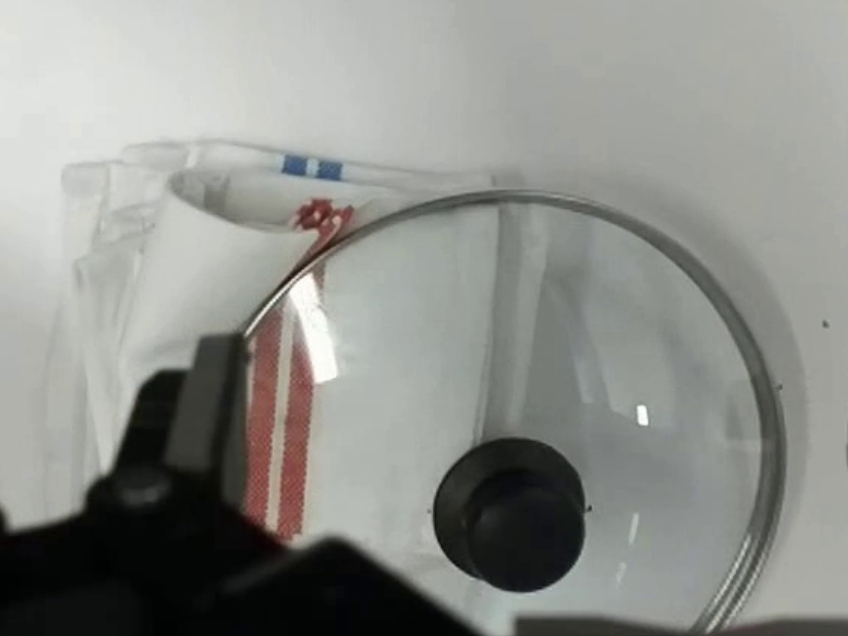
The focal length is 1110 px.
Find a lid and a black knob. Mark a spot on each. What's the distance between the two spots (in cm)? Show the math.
Lid: pixel (514, 408), depth ≈ 45.8 cm
Black knob: pixel (508, 509), depth ≈ 41.7 cm
Difference across the image ≈ 3.3 cm
Depth difference = 45.8 − 41.7 = 4.1 cm
Total distance = √(difference across the image² + depth difference²) = √(3.3² + 4.1²) = 5.3 cm
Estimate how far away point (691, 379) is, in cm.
47.4
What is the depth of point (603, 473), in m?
0.480
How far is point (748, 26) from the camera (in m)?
0.464
